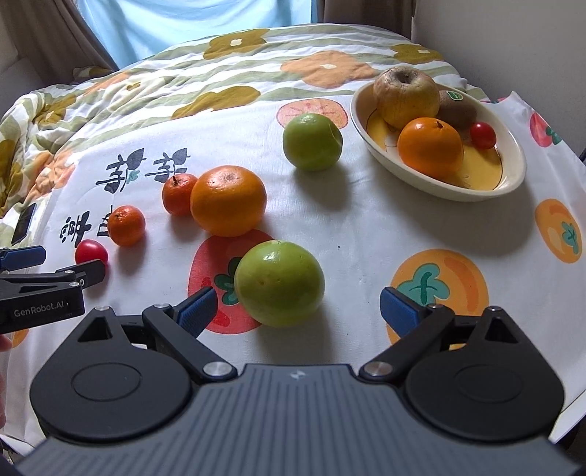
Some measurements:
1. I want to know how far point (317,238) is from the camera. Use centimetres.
Depth: 21.0 centimetres.
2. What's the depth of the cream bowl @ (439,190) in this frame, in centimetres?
Roughly 19.7 centimetres from the viewpoint.
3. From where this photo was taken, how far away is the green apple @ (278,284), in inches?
Depth: 5.6 inches.
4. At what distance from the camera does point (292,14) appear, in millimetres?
The camera is 1201 millimetres from point (292,14).
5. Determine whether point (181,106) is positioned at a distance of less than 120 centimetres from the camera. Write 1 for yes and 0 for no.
1
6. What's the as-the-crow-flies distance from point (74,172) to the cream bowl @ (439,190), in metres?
Close to 0.439 metres.
